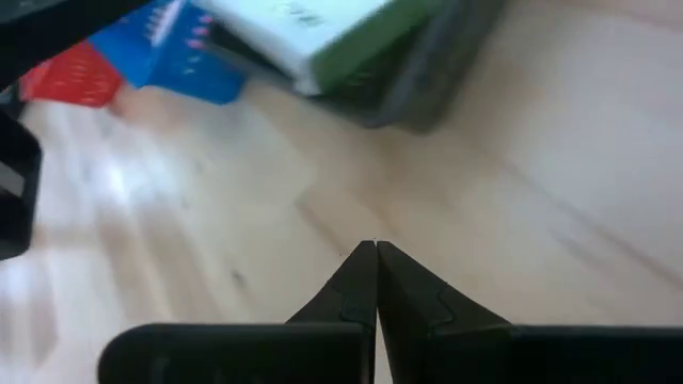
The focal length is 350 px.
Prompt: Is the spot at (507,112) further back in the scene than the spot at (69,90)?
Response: no

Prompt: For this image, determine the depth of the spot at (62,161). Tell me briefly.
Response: The depth is 387 millimeters.

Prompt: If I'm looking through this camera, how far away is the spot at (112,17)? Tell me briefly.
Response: I'd say 100 millimeters.

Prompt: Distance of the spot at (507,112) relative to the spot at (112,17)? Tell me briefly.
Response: Close to 136 millimeters.

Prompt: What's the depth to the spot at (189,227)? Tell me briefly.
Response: Estimated at 226 millimeters.

